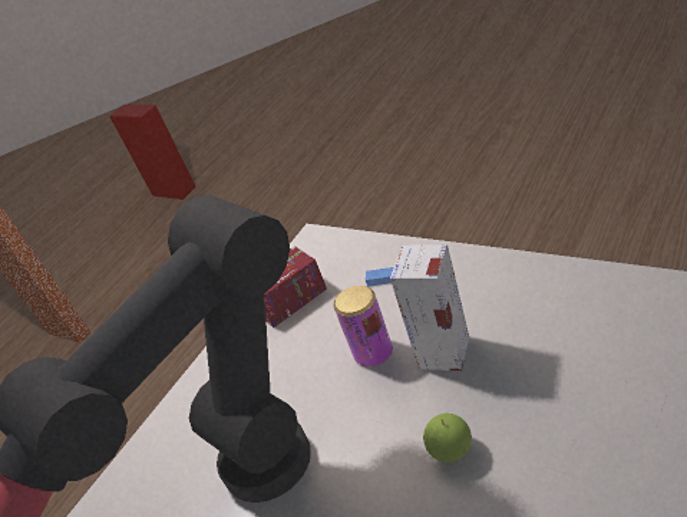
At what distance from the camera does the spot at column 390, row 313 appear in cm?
About 122.5 centimeters
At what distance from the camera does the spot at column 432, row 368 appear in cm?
About 110.0 centimeters
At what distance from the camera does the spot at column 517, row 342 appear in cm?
About 109.7 centimeters
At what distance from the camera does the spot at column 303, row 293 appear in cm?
About 129.0 centimeters
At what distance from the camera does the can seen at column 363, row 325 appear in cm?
About 108.3 centimeters
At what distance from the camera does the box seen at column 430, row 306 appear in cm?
About 100.9 centimeters
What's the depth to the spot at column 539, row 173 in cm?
About 276.7 centimeters
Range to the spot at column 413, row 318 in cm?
About 103.6 centimeters
